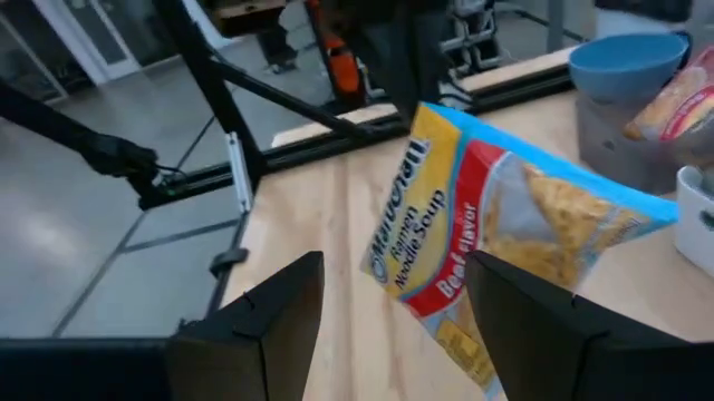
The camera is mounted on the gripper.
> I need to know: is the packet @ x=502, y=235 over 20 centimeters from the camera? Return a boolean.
False
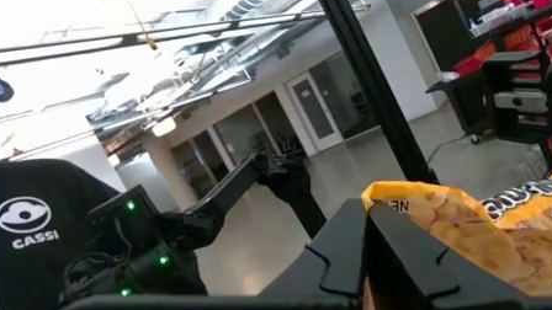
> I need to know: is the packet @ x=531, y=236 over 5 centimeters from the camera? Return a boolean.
True
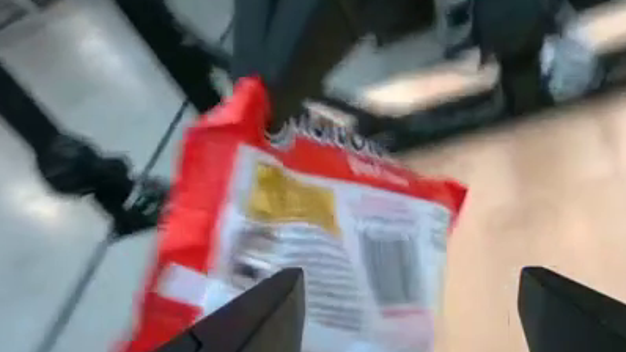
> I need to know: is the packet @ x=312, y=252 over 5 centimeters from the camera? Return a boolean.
True
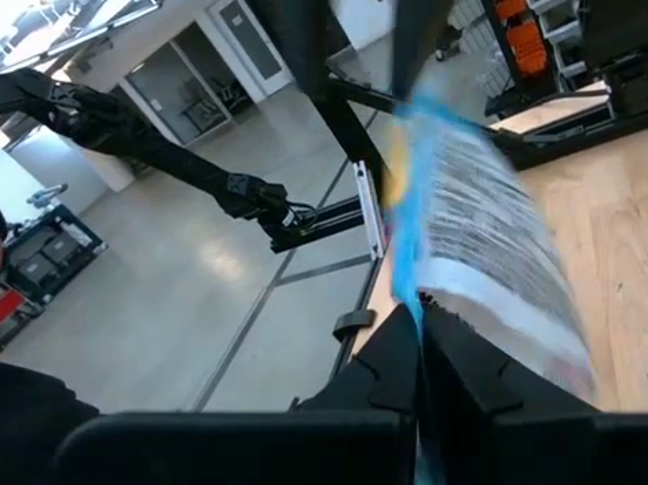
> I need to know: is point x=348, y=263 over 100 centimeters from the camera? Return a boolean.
True
